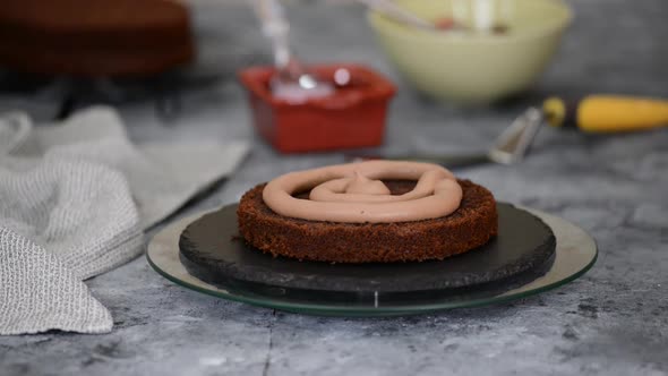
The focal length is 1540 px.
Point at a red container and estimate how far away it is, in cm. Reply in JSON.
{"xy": [320, 112], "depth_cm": 165.6}
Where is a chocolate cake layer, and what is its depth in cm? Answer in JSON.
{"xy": [370, 235], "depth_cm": 112.2}
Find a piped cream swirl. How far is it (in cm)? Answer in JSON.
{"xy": [365, 193], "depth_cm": 117.9}
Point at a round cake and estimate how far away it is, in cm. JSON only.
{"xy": [368, 213], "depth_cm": 113.2}
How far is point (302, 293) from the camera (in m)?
1.096
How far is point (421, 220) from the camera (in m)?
1.139
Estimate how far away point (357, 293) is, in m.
1.091
